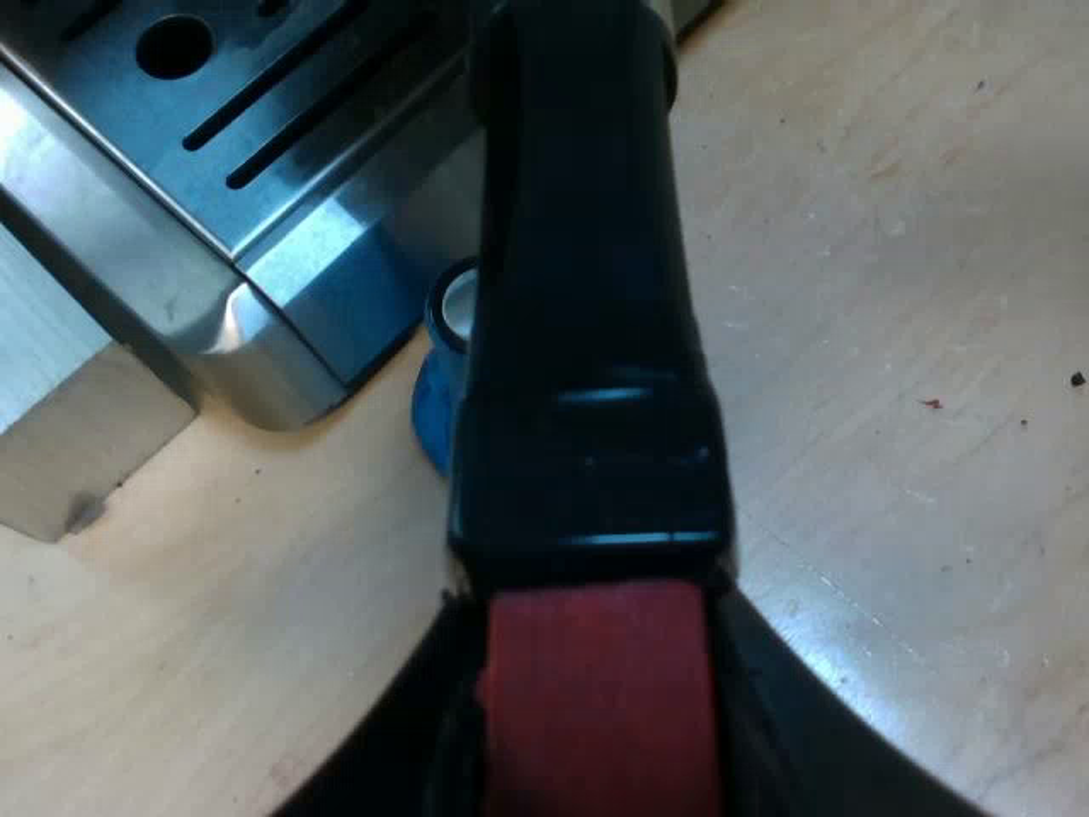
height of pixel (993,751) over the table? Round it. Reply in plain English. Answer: Relative to the table, the height of pixel (993,751) is 0 cm.
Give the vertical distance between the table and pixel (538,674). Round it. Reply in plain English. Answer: Measured up from the table, pixel (538,674) is at 17 cm.
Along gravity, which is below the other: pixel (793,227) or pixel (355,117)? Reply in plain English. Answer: The one that's lower is pixel (793,227).
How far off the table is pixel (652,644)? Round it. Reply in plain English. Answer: Relative to the table, the height of pixel (652,644) is 17 cm.
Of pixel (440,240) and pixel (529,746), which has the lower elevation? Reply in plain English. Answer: Of pixel (440,240) and pixel (529,746), pixel (440,240) is lower.
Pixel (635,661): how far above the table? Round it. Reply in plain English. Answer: Pixel (635,661) is 17 cm above the table.
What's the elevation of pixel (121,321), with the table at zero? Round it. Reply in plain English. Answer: Pixel (121,321) is 4 cm above the table.
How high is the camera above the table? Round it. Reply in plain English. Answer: The lens's height over the table is 26 cm.
